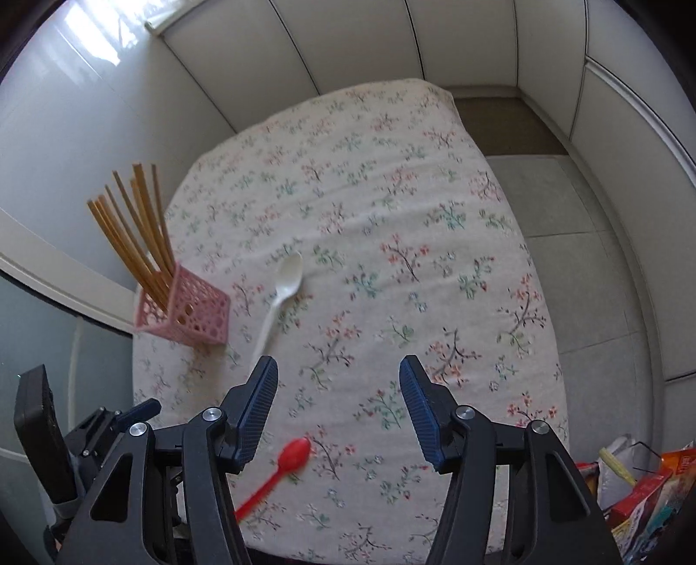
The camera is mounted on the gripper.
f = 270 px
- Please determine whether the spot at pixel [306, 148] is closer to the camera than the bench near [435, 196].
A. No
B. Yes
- A
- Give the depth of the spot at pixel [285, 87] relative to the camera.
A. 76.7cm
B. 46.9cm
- A
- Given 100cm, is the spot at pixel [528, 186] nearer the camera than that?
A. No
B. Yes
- B
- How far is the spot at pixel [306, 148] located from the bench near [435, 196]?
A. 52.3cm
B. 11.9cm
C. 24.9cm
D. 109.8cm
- C
